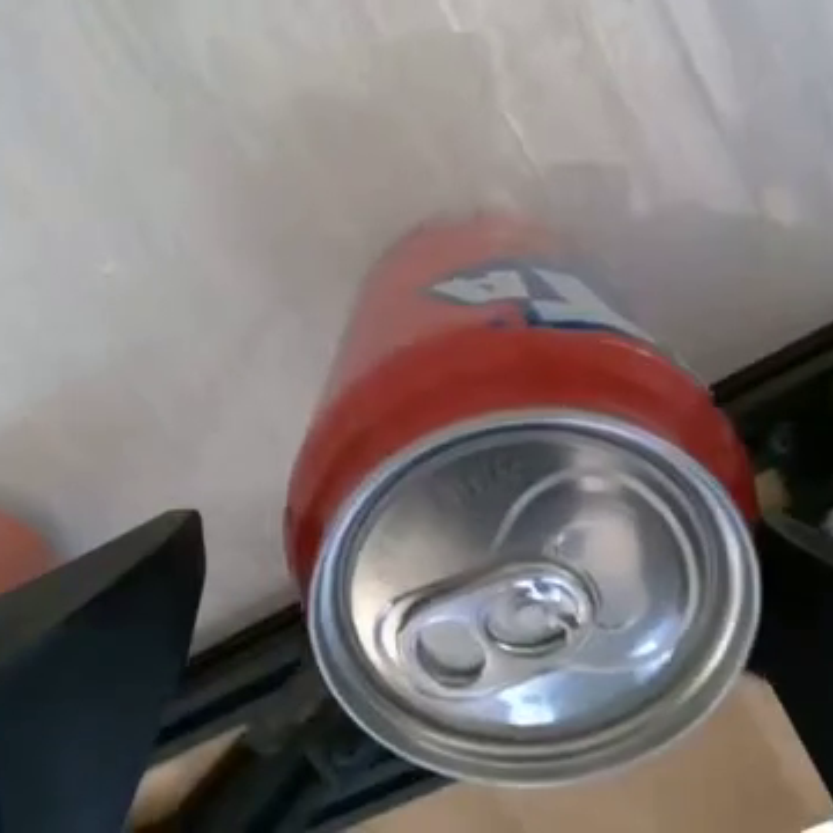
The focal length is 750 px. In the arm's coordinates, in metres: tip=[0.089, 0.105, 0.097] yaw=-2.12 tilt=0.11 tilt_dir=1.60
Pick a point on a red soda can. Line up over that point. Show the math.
Red soda can: at (526, 556)
Going straight down, the gripper lands at: (480, 539)
Offset right in the picture ≈ 0.005 m
Offset up in the picture ≈ 0.009 m (as if seen from straight overhead; perspective puts the point's pixel below the landing spot)
Picture right, in the arm's axes = (cos(yaw), sin(yaw)) = (cos(-2.12), sin(-2.12)) = (-0.522, -0.853)
Picture up, in the arm's axes = (-sin(yaw), cos(yaw)) = (0.853, -0.522)
Move = offset right · picture right + offset up · picture up = 0.005 · (-0.522, -0.853) + 0.009 · (0.853, -0.522) = (0.005, -0.009) m
Target = tip + move = (0.089, 0.105) + (0.005, -0.009) = (0.094, 0.096) m
Length of the move = √(0.005² + (-0.009)²) = 0.010 m
Lined up to begin with (within 0.02 m)? 0.010 < 0.02, so yes
